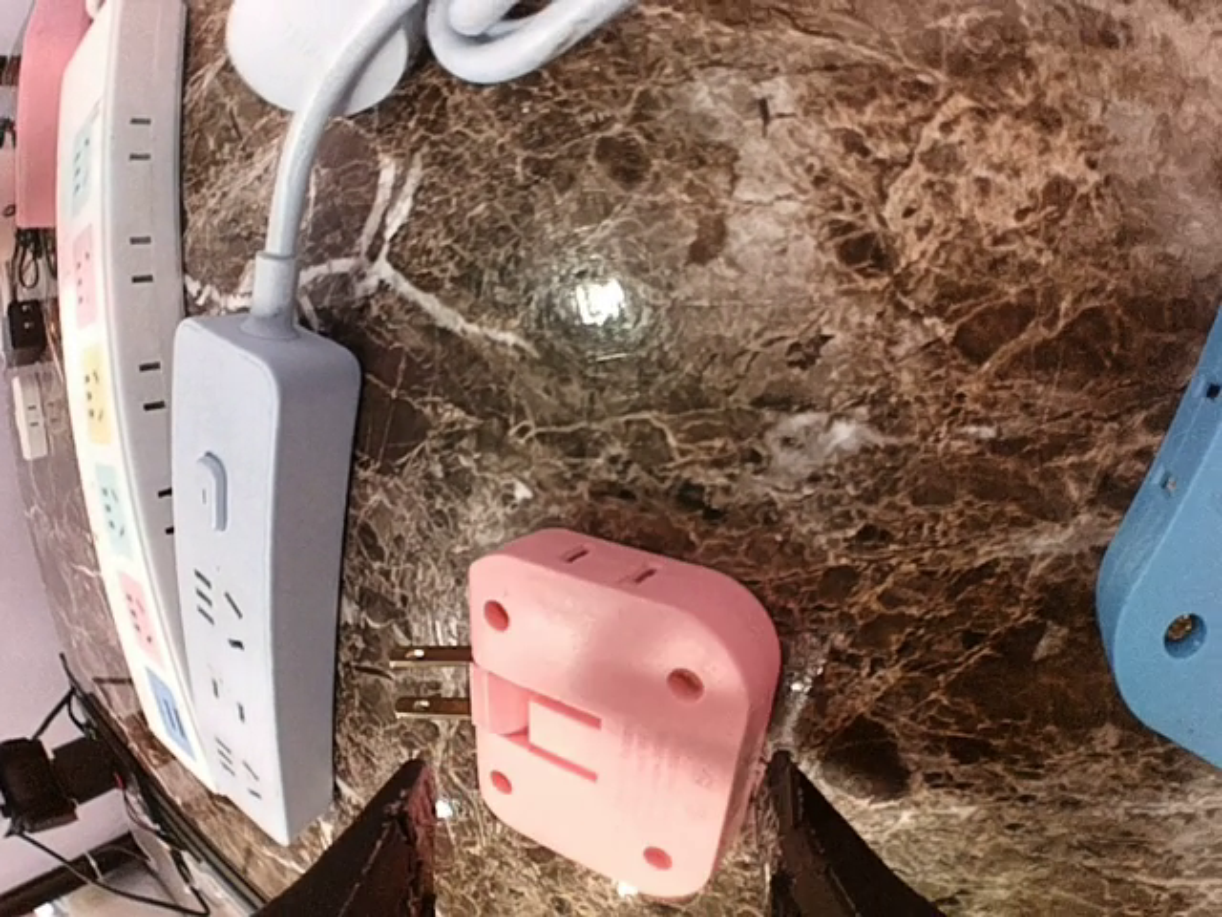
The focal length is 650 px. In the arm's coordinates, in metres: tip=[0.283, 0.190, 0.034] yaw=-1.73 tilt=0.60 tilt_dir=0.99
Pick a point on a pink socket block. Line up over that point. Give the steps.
Pink socket block: pixel (625, 669)
Spot straight below the gripper: (626, 760)
Gap right in the image: about 0.000 m
Gap up in the image: about 0.018 m
Image right, in the arm's axes = (cos(yaw), sin(yaw)) = (cos(-1.73), sin(-1.73)) = (-0.159, -0.987)
Image up, in the arm's axes = (-sin(yaw), cos(yaw)) = (0.987, -0.159)
Move = gap right * image right + gap up * image up = 0.000 * (-0.159, -0.987) + 0.018 * (0.987, -0.159) = (0.018, -0.003) m
New position = tip + move = (0.283, 0.190) + (0.018, -0.003) = (0.301, 0.187) m
Length of the move = sqrt(0.018^2 + (-0.003)^2) = 0.018 m
Already lined up (within 0.02 m)? 0.018 < 0.02, so yes
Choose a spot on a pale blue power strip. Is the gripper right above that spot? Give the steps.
Pale blue power strip: pixel (1159, 577)
Spot straight below the gripper: (626, 760)
Gap right in the image: about 0.071 m
Gap up in the image: about 0.045 m
Image right, in the arm's axes = (cos(yaw), sin(yaw)) = (cos(-1.73), sin(-1.73)) = (-0.159, -0.987)
Image up, in the arm's axes = (-sin(yaw), cos(yaw)) = (0.987, -0.159)
Move = gap right * image right + gap up * image up = 0.071 * (-0.159, -0.987) + 0.045 * (0.987, -0.159) = (0.033, -0.077) m
New position = tip + move = (0.283, 0.190) + (0.033, -0.077) = (0.316, 0.113) m
Length of the move = sqrt(0.033^2 + (-0.077)^2) = 0.084 m
Lined up (within 0.02 m)? 0.084 >= 0.02, so no
